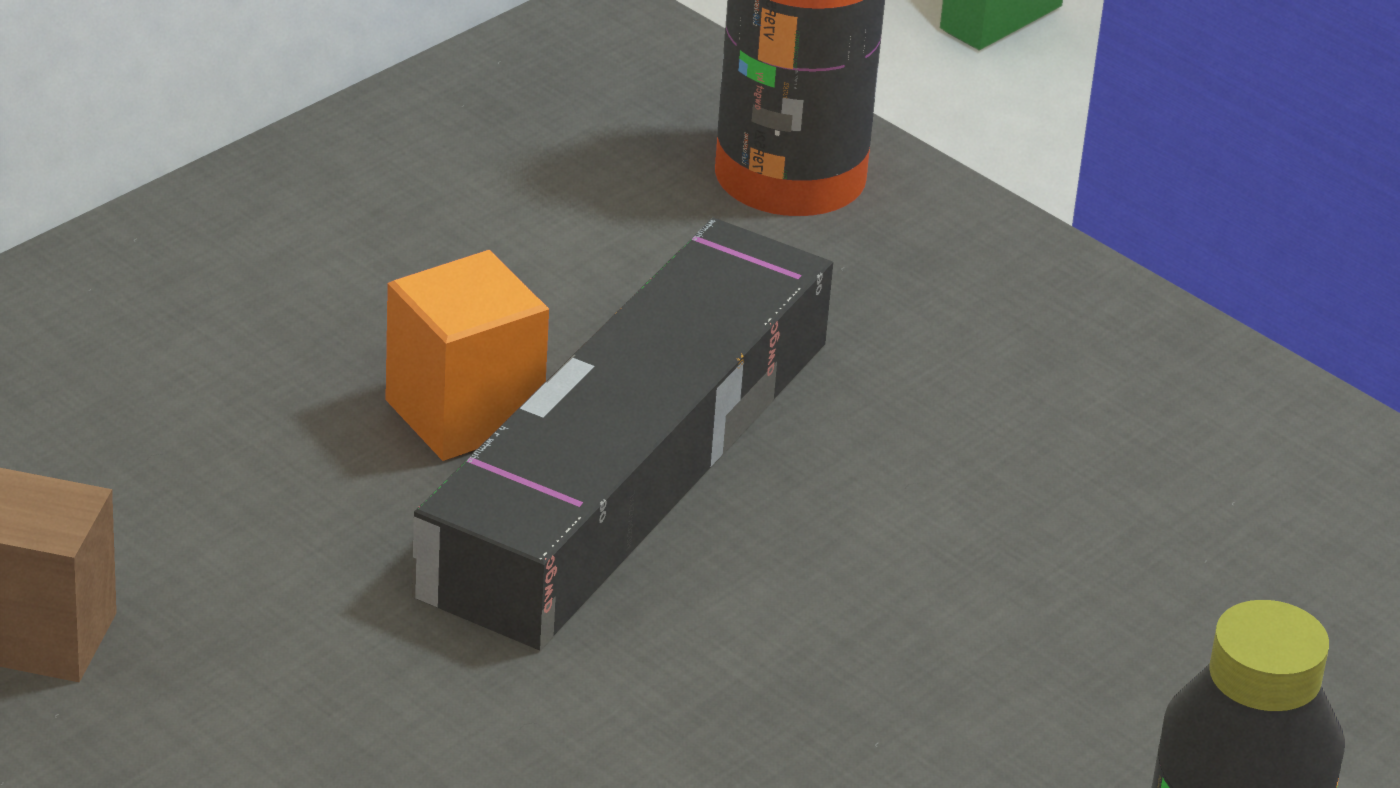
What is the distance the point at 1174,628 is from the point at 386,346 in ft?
0.872

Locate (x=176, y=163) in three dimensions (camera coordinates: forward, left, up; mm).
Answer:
(1420, 182, 80)

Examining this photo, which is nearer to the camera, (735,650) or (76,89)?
(735,650)

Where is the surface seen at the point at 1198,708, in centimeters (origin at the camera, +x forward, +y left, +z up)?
(108.9, -13.3, -8.4)

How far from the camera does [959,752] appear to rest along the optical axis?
1203mm

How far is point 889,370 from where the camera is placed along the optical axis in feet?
4.427

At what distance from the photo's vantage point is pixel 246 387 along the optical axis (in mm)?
1321

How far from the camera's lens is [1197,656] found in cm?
124.4

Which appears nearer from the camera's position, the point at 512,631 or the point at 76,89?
the point at 512,631

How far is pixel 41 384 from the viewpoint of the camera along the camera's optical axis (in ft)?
4.318

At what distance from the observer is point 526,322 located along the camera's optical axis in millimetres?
1282

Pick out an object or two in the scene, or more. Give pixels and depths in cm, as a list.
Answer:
- block (463, 350): 127.3 cm

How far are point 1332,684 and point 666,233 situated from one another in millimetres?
299

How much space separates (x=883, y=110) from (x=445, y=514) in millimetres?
1448

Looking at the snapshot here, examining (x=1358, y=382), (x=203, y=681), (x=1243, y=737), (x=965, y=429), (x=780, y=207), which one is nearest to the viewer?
(x=1243, y=737)

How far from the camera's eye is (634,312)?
130.7 centimetres

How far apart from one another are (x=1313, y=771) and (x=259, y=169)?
494mm

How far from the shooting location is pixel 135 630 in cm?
122.4
